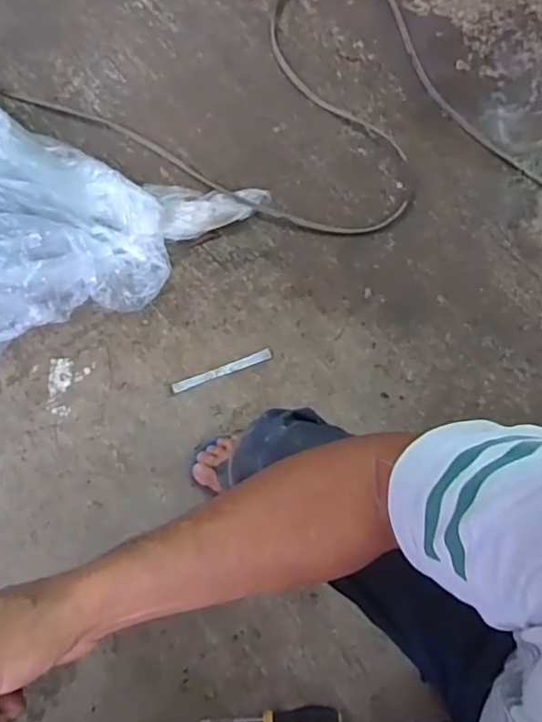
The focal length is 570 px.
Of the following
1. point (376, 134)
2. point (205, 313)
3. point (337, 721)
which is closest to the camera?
point (337, 721)

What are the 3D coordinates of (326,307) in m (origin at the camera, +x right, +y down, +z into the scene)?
(0.101, -0.098, 1.045)

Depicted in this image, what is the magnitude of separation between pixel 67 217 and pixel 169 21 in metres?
0.580

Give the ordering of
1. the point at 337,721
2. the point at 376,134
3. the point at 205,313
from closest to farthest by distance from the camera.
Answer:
the point at 337,721 → the point at 205,313 → the point at 376,134

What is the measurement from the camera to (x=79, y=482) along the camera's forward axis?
0.939 meters

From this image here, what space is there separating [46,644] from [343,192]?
0.952m

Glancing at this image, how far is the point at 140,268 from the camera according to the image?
1.026 meters

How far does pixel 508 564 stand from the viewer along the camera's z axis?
26.8cm

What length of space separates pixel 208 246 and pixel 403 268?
14.66 inches

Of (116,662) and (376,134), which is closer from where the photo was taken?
(116,662)

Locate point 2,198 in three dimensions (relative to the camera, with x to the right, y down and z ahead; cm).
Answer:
(-42.0, -25.4, 87.4)

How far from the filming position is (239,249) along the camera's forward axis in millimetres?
1063

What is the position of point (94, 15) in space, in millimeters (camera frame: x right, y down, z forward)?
(-379, -745, 1199)

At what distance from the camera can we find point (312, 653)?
2.909 feet

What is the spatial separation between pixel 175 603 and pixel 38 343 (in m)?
0.723

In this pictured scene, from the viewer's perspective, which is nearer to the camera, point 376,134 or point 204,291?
point 204,291

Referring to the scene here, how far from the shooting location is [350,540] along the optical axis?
0.389 metres

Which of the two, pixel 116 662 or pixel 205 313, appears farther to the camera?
pixel 205 313

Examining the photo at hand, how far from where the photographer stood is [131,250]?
1019mm

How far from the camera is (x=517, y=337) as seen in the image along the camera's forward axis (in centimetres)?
104.6

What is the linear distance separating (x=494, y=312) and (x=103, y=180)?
75.3 centimetres

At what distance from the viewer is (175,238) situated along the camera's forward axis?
1.047 meters

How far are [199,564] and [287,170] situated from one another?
0.896m
